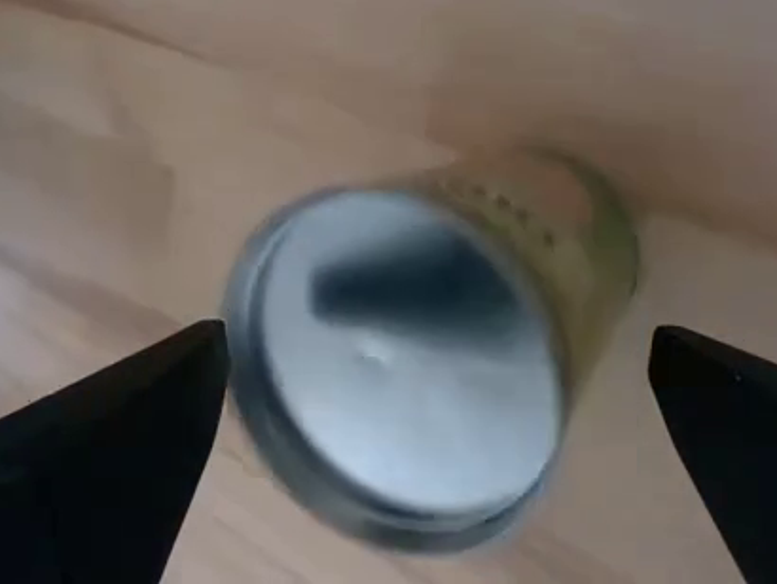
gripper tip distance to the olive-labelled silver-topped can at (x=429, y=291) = 13 mm
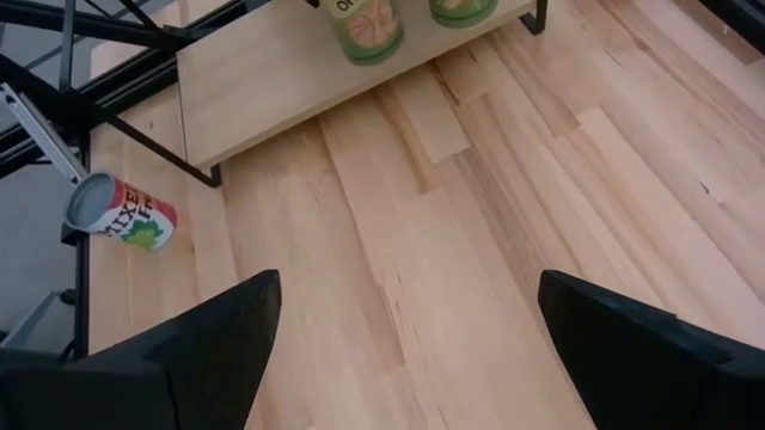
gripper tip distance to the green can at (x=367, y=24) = 336 mm
